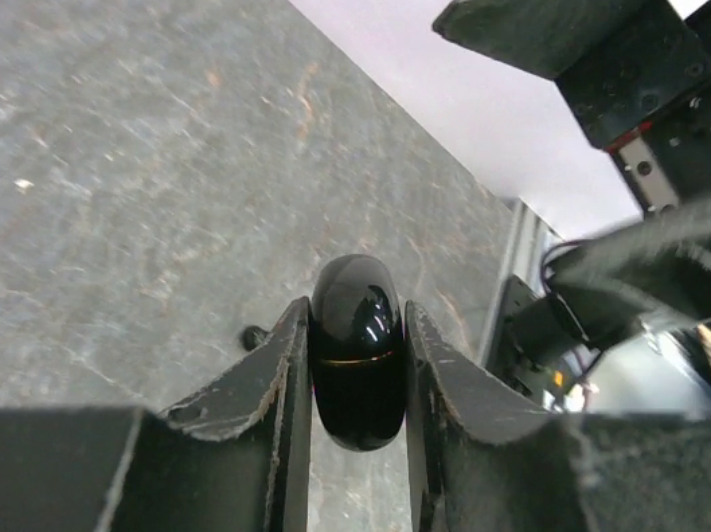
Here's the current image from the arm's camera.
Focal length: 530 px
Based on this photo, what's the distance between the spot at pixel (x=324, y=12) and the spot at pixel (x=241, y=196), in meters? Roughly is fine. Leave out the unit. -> 0.42
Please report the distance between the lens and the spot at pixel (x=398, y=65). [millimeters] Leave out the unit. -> 738
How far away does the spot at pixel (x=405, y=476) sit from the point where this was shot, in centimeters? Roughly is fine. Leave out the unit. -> 38
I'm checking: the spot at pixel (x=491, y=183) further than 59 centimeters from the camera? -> Yes.
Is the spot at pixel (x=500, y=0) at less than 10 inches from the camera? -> Yes.
